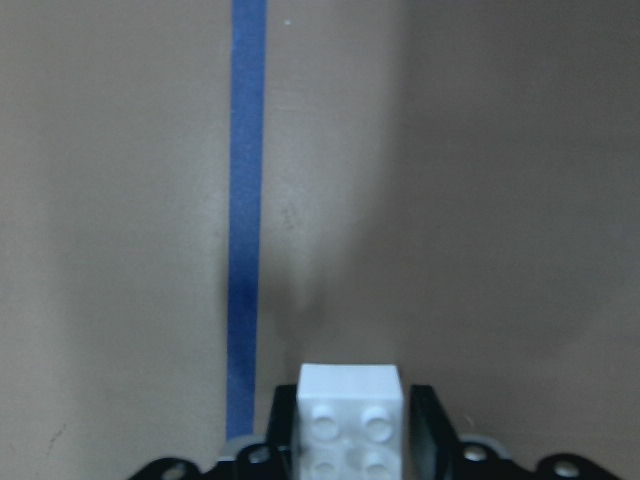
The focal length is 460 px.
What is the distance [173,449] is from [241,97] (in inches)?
5.19

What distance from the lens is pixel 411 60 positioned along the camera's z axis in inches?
5.34

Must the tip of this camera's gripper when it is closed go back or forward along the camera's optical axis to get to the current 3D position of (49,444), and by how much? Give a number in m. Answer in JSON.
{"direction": "forward", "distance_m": 0.019}

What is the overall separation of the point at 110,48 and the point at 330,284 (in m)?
0.100

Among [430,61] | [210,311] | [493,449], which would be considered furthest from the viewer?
[210,311]

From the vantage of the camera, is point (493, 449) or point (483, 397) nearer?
point (493, 449)

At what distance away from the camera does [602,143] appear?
139 mm

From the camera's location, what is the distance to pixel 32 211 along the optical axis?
0.507 feet

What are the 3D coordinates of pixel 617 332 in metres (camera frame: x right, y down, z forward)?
(0.098, 0.030, 0.154)

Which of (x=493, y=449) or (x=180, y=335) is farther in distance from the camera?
(x=180, y=335)

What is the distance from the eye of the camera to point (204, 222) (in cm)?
15.2

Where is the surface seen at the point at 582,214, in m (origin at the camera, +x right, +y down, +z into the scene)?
(0.081, -0.009, 0.145)

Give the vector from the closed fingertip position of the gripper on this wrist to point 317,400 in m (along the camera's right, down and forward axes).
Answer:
(-0.014, -0.008, -0.017)

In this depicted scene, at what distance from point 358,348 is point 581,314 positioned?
0.245 feet

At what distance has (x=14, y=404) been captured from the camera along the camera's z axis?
0.175 m

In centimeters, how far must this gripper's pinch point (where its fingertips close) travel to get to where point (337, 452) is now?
1.9

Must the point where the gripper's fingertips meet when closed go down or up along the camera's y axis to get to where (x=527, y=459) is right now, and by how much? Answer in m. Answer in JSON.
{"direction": "down", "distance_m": 0.022}

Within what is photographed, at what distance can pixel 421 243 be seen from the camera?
0.492 feet

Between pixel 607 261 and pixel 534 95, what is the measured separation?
0.191 feet

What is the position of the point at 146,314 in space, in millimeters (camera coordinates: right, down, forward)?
(-62, 25, 162)

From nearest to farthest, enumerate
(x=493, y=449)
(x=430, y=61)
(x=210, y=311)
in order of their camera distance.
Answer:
(x=493, y=449) → (x=430, y=61) → (x=210, y=311)

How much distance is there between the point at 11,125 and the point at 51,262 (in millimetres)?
46

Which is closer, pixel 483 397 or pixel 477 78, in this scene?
pixel 477 78

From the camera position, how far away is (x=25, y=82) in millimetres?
143

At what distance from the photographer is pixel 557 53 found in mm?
133

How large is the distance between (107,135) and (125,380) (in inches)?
3.45

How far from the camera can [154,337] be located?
164 millimetres
